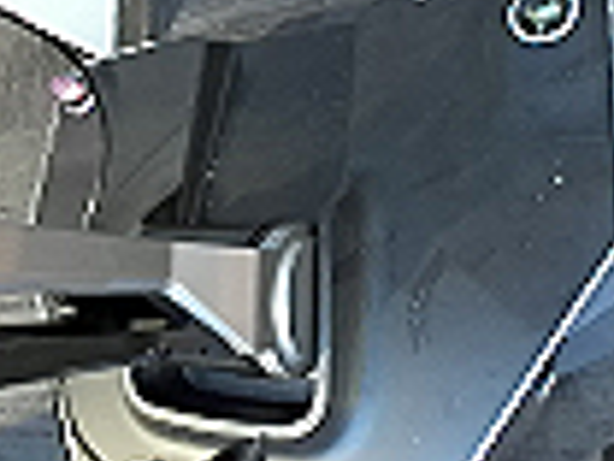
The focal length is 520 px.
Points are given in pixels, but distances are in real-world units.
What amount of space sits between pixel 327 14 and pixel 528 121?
519 millimetres

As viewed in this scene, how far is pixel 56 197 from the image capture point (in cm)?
65.6

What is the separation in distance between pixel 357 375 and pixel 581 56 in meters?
0.32

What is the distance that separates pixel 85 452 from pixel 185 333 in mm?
301

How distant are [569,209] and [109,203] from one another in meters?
0.49

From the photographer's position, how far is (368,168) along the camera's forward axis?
1.542 feet

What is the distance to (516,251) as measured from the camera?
1.300 ft

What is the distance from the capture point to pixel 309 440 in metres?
0.43

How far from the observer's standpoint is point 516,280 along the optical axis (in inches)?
15.41

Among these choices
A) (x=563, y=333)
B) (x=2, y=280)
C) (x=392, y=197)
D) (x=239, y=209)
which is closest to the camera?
(x=2, y=280)

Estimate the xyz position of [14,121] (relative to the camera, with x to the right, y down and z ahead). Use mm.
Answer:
(-621, -234, 1140)

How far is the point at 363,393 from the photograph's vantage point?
1.379 feet

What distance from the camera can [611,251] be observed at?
1.200 feet

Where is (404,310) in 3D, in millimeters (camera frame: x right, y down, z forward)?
(82, 66, 426)

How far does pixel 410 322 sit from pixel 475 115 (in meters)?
0.19

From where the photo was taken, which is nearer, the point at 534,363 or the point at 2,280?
the point at 2,280

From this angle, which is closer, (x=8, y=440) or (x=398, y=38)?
(x=398, y=38)

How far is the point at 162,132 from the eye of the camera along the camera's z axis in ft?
1.96

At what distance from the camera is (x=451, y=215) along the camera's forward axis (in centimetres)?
42.6

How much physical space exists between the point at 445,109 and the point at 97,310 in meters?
0.32

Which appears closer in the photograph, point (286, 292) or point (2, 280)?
point (2, 280)

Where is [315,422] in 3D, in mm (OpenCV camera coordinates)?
(8, 154, 418)

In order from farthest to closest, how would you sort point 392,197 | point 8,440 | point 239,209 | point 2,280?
point 8,440 > point 239,209 > point 392,197 > point 2,280
